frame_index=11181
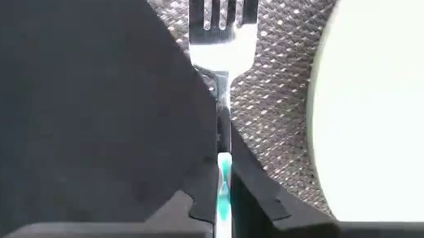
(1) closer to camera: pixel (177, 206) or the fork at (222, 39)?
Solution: Pixel (177, 206)
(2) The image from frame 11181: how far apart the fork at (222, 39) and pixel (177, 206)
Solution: 65 mm
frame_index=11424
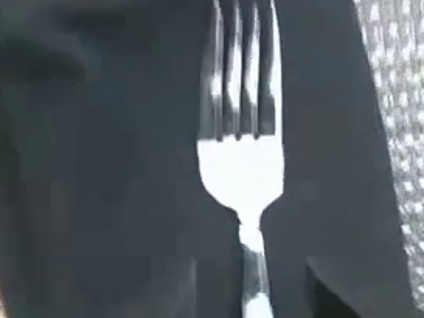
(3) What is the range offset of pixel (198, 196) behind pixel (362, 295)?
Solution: 79 mm
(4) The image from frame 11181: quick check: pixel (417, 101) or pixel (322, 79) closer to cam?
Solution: Pixel (322, 79)
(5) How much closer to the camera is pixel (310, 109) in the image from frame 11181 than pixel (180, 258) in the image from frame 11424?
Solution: 36 mm
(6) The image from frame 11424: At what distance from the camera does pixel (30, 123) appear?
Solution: 157 mm
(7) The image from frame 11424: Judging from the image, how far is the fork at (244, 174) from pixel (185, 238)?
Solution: 28 mm
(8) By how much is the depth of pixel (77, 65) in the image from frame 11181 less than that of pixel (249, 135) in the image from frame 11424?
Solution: 47 mm
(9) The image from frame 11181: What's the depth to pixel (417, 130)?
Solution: 176 mm
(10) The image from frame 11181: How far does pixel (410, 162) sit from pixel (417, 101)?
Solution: 41 mm
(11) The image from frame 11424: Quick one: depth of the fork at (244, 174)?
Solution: 162 mm
